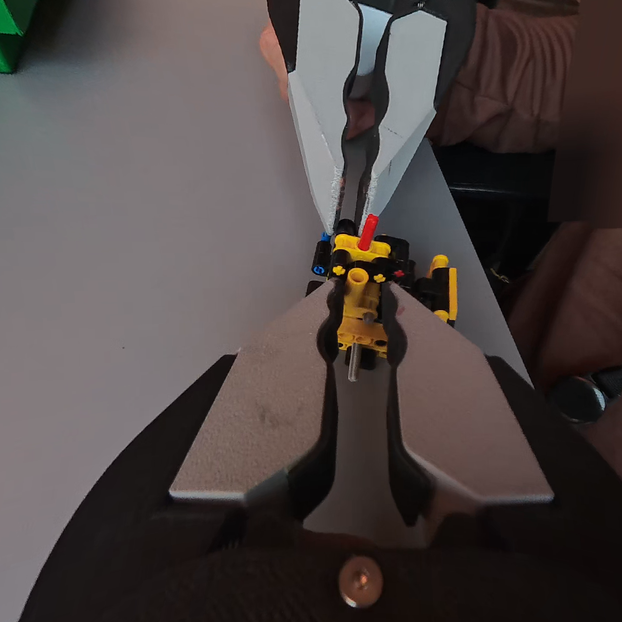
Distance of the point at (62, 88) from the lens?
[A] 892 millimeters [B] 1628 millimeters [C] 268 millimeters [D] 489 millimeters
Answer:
C
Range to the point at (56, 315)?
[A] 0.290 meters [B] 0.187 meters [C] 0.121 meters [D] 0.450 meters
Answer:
B
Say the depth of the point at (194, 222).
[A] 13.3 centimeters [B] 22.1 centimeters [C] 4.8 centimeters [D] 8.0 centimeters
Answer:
B
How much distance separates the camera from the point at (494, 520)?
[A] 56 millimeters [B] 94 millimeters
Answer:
A
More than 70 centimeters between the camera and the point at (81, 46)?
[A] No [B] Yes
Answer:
A
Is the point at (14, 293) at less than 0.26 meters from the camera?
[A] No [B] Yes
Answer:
B
